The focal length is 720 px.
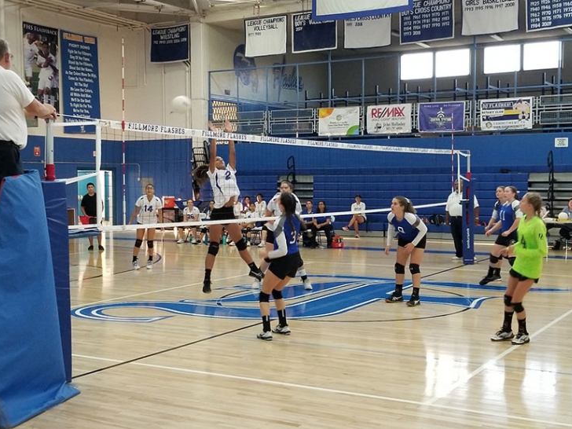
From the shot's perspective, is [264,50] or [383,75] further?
[383,75]

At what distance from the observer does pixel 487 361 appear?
6302 millimetres

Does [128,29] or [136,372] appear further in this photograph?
[128,29]

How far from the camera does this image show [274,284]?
7.28m

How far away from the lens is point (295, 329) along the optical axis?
7799 mm

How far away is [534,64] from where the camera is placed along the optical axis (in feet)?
80.4

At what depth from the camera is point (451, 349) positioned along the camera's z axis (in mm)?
6760

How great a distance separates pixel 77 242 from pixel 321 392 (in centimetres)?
1588

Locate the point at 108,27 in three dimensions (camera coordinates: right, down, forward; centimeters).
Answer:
(-605, -638, 2474)

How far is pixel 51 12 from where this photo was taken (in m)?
22.7

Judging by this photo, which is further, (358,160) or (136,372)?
(358,160)

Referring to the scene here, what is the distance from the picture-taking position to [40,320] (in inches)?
198

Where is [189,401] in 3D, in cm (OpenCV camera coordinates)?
(-69, 134, 519)

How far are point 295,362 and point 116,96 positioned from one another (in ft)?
68.0

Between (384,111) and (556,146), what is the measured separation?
4.79 metres

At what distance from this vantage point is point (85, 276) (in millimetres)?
12497

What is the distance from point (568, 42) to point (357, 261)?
1405 cm

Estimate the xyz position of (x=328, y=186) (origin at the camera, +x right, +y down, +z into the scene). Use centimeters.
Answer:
(128, -83, 2145)

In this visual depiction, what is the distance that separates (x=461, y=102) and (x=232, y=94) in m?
9.00

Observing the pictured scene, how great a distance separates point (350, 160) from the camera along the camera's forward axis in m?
21.4

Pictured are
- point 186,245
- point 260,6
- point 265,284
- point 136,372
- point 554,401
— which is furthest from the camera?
point 260,6

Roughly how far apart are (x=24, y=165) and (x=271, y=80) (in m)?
10.1

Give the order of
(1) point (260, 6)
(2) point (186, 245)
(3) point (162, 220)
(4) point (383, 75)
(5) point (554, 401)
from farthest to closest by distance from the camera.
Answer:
1. (4) point (383, 75)
2. (1) point (260, 6)
3. (2) point (186, 245)
4. (3) point (162, 220)
5. (5) point (554, 401)
